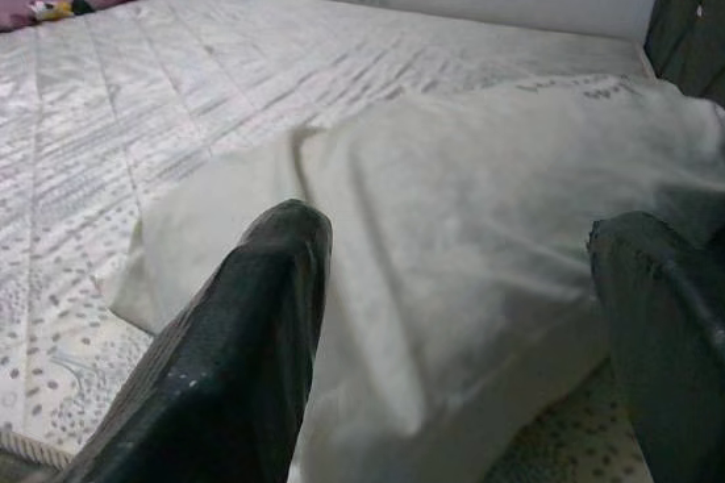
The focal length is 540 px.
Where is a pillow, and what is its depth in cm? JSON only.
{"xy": [463, 200], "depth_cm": 34.3}
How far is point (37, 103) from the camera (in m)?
0.81
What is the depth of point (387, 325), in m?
0.26
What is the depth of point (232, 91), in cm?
89.6
